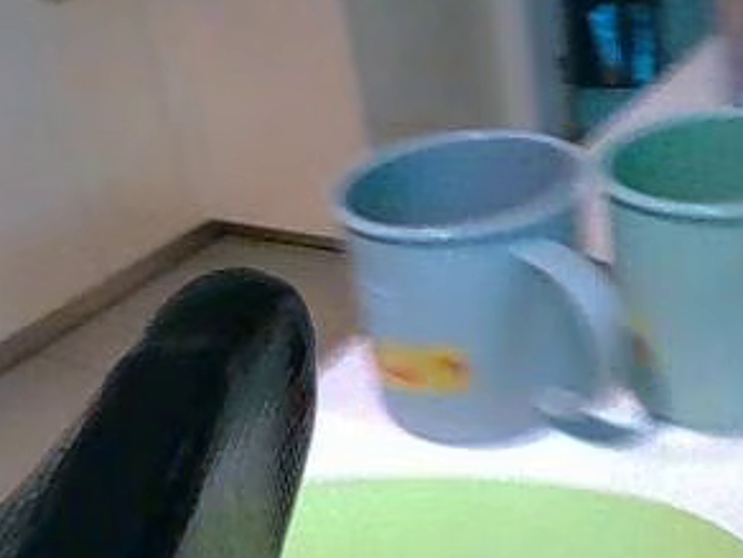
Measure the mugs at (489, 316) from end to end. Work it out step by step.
Real size ~ 10.8 cm
Edge pixels: (448, 132), (517, 435)
Apparent size = sqrt((517 - 448)**2 + (435 - 132)**2) = 311 px
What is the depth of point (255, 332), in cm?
8.3
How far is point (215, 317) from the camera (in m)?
0.084
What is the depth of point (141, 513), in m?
0.062
